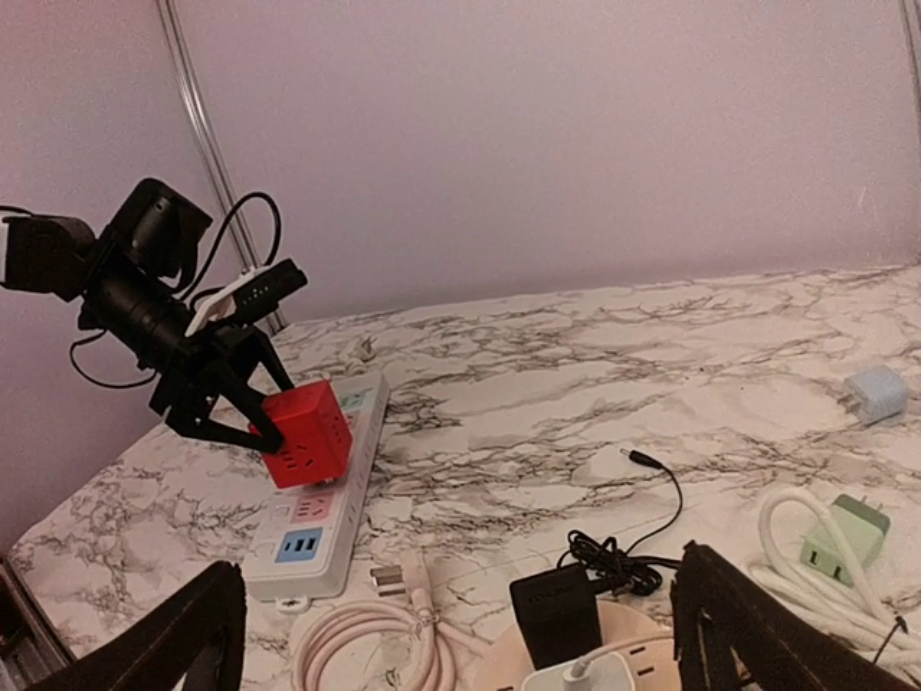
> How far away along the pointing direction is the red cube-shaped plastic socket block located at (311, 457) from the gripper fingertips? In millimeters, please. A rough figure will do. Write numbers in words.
two hundred twenty-two millimetres
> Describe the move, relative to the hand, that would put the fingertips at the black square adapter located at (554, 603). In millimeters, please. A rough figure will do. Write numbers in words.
right: forty-four millimetres, down: ninety-three millimetres, forward: fifty-eight millimetres
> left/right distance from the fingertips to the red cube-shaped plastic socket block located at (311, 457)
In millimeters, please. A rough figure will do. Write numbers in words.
left: one hundred three millimetres
